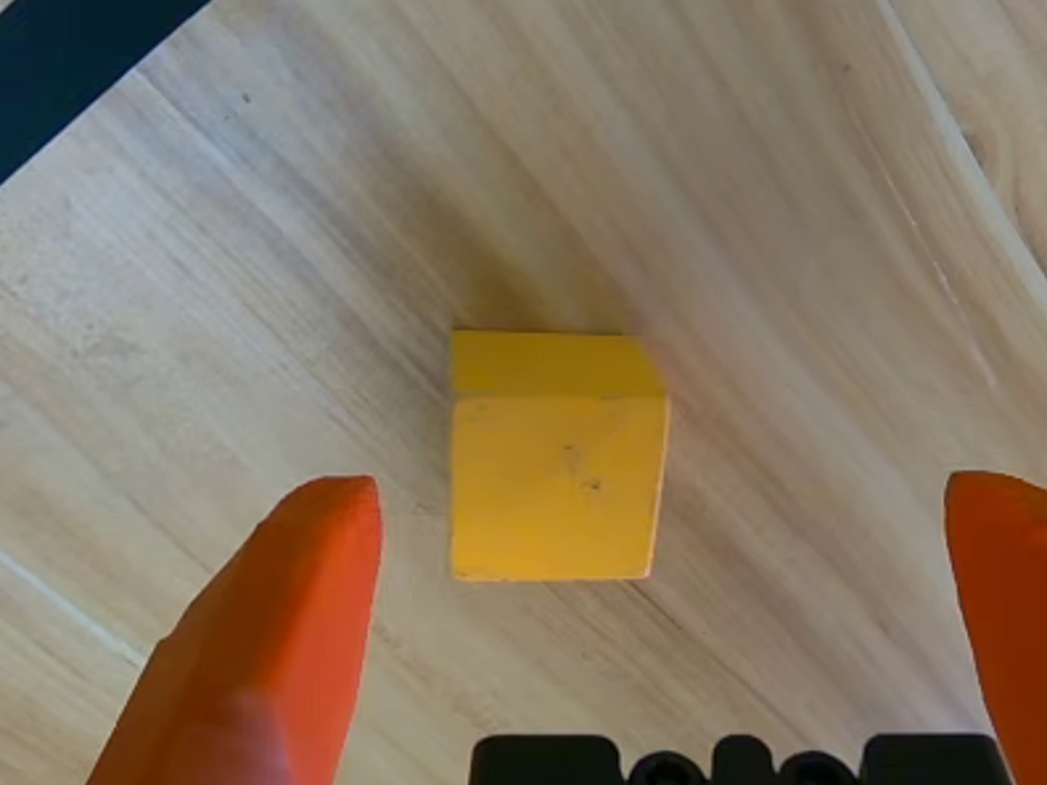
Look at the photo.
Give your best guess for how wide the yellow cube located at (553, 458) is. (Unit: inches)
roughly 1.6 in

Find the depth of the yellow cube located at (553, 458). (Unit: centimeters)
Maybe 19.2 cm.

